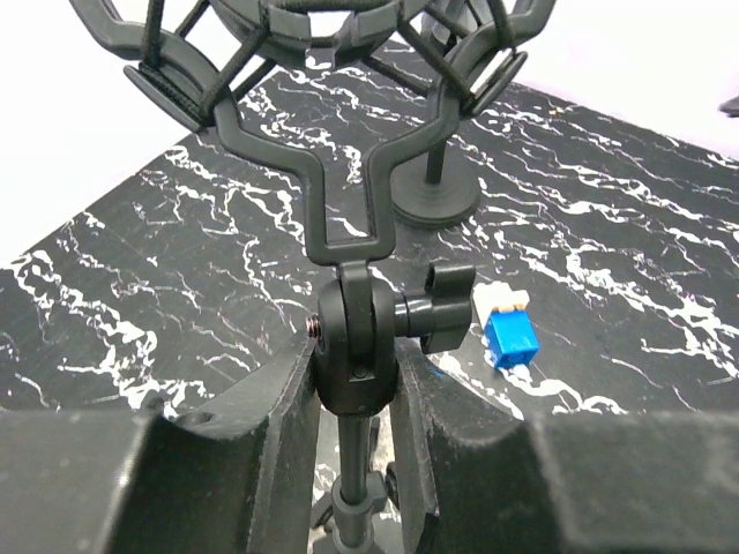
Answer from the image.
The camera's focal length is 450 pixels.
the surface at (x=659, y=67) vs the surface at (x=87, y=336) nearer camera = surface at (x=87, y=336)
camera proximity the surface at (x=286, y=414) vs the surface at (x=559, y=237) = surface at (x=286, y=414)
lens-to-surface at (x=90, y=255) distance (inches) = 19.3
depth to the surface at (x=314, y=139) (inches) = 23.0
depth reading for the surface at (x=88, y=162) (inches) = 20.3
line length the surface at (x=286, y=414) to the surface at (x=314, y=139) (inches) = 21.7
